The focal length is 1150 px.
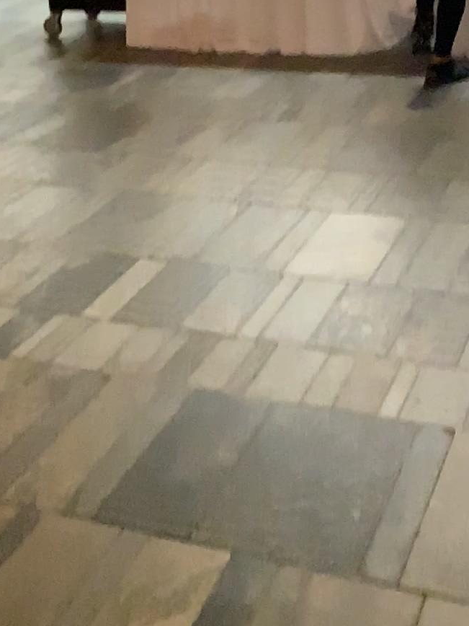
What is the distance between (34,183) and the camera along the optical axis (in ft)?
14.8

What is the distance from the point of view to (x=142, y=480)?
8.52ft

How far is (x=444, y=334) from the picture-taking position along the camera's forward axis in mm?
3211

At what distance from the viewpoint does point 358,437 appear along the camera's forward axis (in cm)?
274

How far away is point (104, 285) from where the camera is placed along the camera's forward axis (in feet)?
11.8

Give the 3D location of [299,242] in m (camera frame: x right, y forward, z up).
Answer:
(0.22, 3.87, 0.24)

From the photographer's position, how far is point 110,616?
86.2 inches

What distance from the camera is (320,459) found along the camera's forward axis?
266cm

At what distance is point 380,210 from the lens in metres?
4.12

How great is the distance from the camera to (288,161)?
15.3 ft
